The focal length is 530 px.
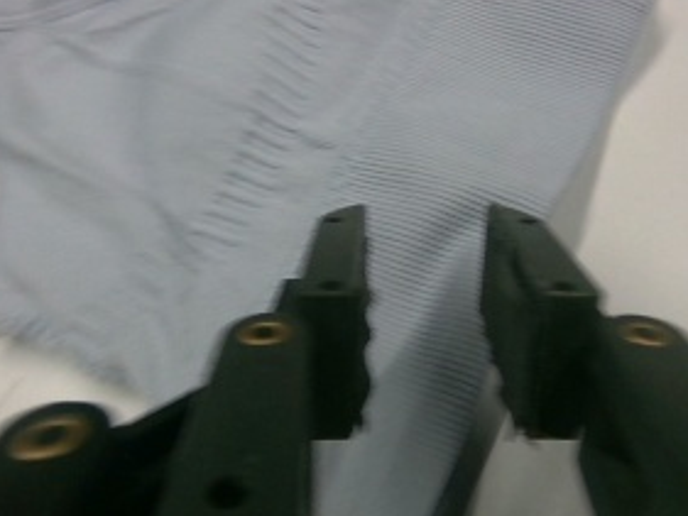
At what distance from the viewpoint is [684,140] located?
0.427ft

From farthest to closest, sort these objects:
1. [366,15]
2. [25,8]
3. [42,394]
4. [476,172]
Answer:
[25,8], [366,15], [42,394], [476,172]

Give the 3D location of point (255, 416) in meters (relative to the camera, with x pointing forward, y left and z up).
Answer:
(0.061, 0.010, -0.018)

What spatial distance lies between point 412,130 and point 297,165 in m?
0.032

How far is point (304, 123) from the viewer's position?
0.148 m

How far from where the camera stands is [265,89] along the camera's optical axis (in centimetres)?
15.7

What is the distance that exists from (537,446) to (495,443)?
0.034 feet

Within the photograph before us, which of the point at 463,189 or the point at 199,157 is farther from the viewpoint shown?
the point at 199,157

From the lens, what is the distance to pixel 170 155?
0.158 m

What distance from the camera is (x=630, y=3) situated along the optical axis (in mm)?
132

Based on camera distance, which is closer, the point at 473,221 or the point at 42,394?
the point at 473,221

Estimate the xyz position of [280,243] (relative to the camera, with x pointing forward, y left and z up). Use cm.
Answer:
(13.1, 1.5, 0.3)

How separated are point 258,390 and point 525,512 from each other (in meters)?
0.066

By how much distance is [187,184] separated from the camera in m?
0.150

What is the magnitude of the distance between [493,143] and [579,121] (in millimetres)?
22

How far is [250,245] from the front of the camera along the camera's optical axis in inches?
5.24

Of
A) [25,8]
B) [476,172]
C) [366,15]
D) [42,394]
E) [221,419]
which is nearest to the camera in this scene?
[221,419]

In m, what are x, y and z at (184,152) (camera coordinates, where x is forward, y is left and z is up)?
(0.156, 0.045, 0.030)

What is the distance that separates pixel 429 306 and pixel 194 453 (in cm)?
6.1

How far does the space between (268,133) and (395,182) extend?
0.146 feet

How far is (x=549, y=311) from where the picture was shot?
0.073 meters

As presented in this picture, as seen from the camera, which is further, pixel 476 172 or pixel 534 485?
pixel 476 172

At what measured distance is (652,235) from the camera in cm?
12.0
